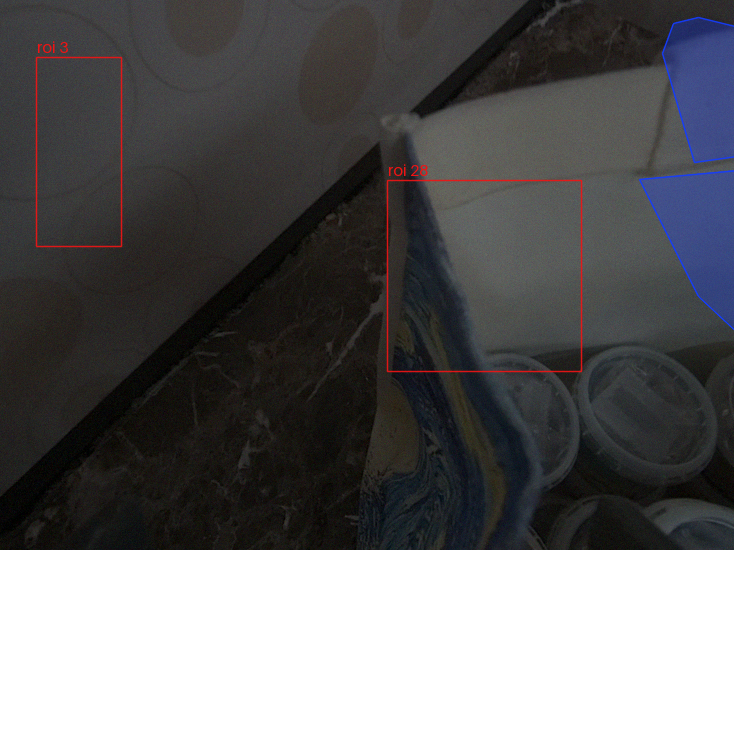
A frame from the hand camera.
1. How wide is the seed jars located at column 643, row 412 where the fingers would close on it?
approx. 0.069 m
